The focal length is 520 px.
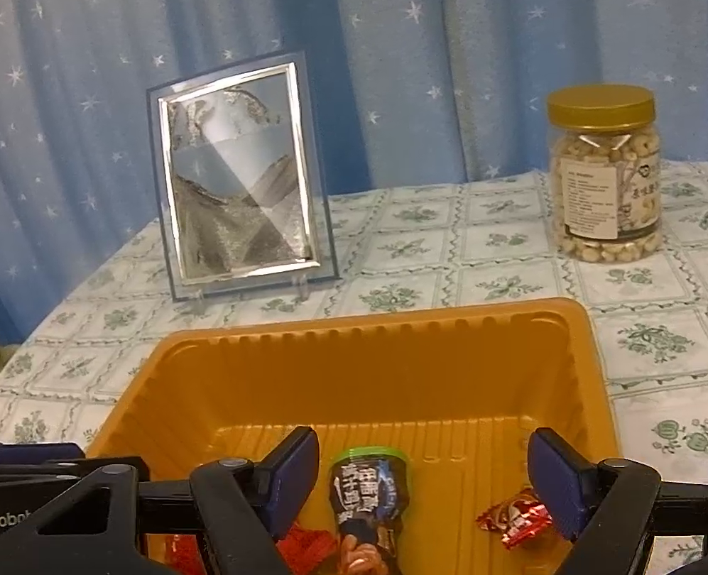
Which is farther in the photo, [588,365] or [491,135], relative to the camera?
[491,135]

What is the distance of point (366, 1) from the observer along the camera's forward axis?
1.883 ft

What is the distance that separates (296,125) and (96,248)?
629mm

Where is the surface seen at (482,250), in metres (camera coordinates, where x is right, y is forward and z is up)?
(0.119, 0.485, 0.035)

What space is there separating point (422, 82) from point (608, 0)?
264 millimetres

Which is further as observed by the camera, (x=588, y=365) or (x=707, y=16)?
(x=707, y=16)

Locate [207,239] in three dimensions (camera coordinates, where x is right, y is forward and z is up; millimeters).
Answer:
(-142, 498, 46)

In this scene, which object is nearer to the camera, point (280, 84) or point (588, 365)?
point (588, 365)

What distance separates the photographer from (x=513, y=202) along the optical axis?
22.34 inches

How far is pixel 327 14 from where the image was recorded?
66.1 centimetres

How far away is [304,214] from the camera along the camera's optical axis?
0.473m

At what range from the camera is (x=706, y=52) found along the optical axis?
50.7 cm

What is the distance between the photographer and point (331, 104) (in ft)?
2.287

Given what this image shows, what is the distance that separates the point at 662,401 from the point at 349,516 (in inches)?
7.66

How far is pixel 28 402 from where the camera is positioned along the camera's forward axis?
1.431 feet

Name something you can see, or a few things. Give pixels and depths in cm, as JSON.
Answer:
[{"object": "small red candy", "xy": [515, 519], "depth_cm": 20.7}, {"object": "dark pouch", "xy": [370, 505], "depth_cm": 25.1}]

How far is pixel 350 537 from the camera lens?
229mm

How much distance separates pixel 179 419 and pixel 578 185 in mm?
350
